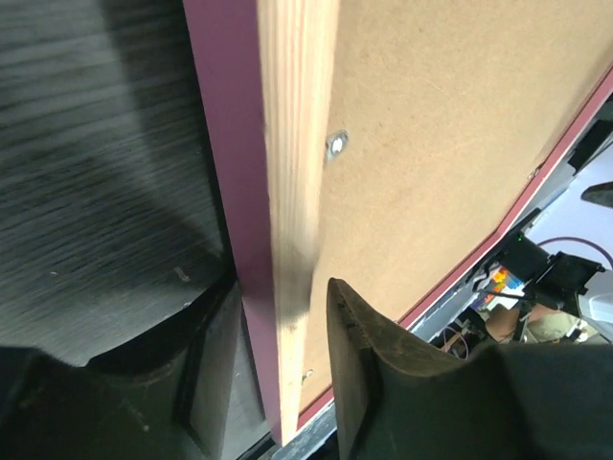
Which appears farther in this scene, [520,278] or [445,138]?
[520,278]

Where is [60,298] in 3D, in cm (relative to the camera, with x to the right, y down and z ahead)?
(-6.0, 1.7, 9.7)

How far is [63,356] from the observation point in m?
0.112

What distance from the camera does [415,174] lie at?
18.9 centimetres

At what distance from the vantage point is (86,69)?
0.067 meters

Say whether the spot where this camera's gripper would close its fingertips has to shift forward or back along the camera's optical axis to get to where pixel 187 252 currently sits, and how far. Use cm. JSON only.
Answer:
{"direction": "back", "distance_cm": 2.9}

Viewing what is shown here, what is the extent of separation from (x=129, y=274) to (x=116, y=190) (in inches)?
1.19

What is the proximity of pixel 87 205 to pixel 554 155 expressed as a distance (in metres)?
0.424

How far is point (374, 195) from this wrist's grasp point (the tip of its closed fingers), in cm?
5.4

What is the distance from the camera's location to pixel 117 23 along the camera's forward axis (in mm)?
66

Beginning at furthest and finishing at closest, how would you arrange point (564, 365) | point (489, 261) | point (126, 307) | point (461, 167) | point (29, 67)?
1. point (489, 261)
2. point (461, 167)
3. point (126, 307)
4. point (29, 67)
5. point (564, 365)

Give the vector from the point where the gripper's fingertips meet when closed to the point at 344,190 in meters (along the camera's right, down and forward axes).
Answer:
(0.023, -0.033, 0.000)

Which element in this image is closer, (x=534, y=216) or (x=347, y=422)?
(x=347, y=422)

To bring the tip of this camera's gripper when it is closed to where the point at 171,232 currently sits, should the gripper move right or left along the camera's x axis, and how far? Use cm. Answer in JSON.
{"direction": "left", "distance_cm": 2.7}

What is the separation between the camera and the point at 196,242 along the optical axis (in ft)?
0.393

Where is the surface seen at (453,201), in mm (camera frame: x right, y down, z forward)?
(94, -18, 269)

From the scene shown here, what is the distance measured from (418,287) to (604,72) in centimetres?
22.1

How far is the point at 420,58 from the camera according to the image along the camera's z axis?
12.9cm

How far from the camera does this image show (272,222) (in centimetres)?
9.8

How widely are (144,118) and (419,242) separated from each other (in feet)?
0.733

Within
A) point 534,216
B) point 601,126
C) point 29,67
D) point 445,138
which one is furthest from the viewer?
point 534,216

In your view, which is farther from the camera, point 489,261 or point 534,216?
point 534,216

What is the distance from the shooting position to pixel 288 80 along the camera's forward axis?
2.88 inches

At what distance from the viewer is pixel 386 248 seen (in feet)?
0.763

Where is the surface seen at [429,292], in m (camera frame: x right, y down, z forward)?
(0.127, 0.065, 0.432)

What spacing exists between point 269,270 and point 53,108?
65 millimetres

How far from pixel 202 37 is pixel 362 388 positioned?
0.225 ft
